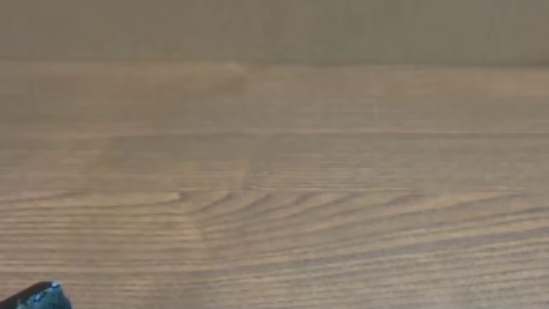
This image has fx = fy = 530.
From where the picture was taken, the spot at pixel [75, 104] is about 538mm away.
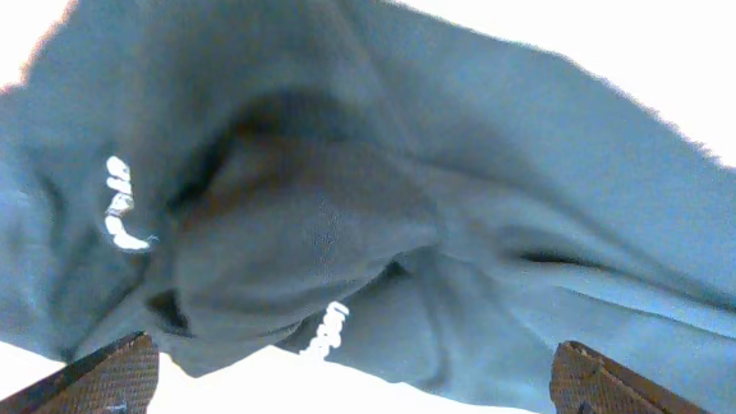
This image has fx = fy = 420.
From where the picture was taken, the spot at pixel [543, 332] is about 226mm away.
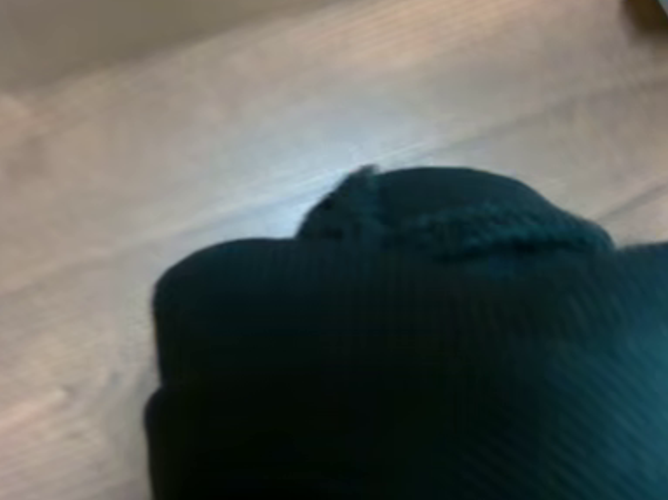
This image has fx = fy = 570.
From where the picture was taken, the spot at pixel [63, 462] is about 412mm away.
